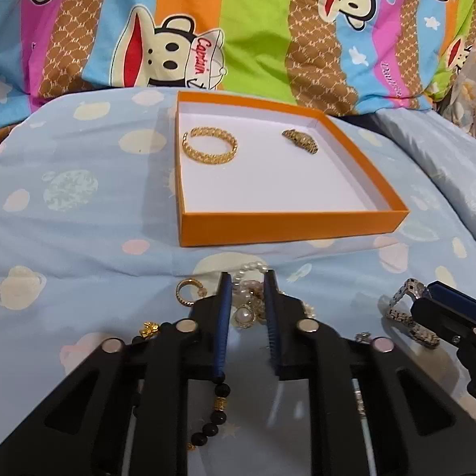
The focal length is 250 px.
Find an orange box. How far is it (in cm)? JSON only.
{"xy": [287, 227], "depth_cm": 16.8}
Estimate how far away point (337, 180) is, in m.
0.266
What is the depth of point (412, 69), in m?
0.560
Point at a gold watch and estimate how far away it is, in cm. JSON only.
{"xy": [299, 141], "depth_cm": 29.2}
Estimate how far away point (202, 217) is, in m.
0.143
